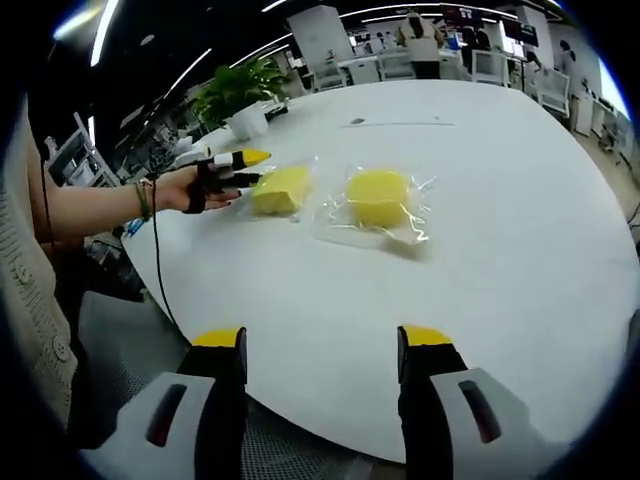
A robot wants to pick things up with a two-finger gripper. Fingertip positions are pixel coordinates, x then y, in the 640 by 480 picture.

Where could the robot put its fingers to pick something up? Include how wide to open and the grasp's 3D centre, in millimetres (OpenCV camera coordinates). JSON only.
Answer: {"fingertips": [[349, 215], [414, 196]], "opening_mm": 90, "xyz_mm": [78, -40, 262]}

